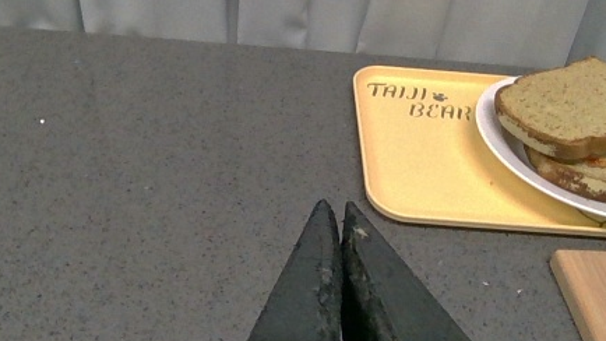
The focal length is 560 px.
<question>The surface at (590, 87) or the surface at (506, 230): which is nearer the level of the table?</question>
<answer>The surface at (506, 230).</answer>
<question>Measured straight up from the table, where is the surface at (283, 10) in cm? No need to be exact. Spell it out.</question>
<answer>Five centimetres.</answer>
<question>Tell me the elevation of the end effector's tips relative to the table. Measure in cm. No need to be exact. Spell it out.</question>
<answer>Twenty-five centimetres.</answer>
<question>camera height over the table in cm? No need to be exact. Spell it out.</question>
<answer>Thirty-three centimetres.</answer>
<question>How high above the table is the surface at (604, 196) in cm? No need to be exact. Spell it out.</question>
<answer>Three centimetres.</answer>
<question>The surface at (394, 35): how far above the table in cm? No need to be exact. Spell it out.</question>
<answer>Three centimetres.</answer>
